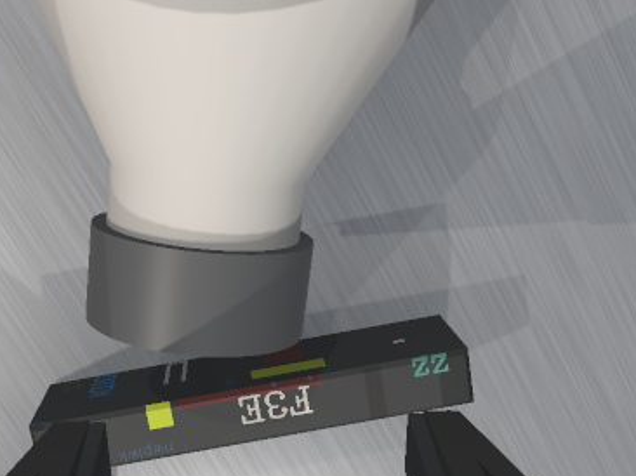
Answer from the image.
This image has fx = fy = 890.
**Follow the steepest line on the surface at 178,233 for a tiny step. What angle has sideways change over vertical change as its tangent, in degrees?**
Approx. 77°

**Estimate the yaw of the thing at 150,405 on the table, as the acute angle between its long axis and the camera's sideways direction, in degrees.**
Approx. 9°

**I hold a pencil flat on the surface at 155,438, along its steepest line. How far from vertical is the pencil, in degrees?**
Approx. 90°

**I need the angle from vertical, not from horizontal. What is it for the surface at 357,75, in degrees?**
Approx. 33°

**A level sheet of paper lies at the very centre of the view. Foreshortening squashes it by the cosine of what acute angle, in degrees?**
Approx. 13°

